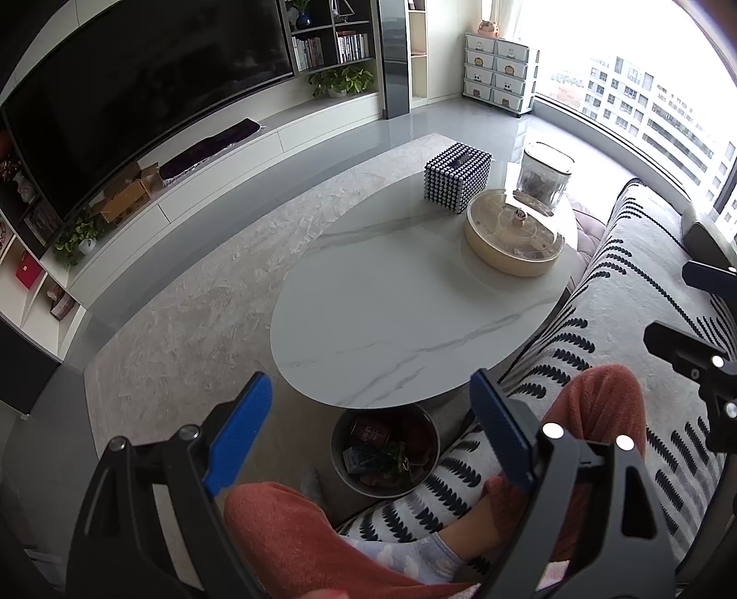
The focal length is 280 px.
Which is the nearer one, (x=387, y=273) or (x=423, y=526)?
(x=423, y=526)

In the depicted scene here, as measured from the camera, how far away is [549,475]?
0.050 m

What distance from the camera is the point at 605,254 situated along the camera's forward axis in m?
0.580

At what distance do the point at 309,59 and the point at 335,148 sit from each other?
2.358 feet

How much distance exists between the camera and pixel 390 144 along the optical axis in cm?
169.4

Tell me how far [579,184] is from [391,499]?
1.989 m

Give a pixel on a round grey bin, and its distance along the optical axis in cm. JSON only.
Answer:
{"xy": [385, 449], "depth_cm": 62.6}

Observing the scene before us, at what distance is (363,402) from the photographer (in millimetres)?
447

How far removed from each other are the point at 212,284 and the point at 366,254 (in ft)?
2.891

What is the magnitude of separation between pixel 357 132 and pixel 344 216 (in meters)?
1.552

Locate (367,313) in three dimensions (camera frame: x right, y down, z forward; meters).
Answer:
(-0.005, 0.026, 0.538)

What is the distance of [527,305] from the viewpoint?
514 mm

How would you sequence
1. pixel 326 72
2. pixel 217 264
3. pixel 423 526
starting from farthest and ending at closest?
1. pixel 326 72
2. pixel 217 264
3. pixel 423 526

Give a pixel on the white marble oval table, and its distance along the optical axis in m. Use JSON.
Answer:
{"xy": [392, 295], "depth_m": 0.556}

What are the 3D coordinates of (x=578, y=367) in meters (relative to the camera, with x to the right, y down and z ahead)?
(0.379, 0.123, 0.403)

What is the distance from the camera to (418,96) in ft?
6.854

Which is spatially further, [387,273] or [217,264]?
[217,264]

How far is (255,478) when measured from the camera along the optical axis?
2.308ft

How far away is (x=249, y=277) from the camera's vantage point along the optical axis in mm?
1138
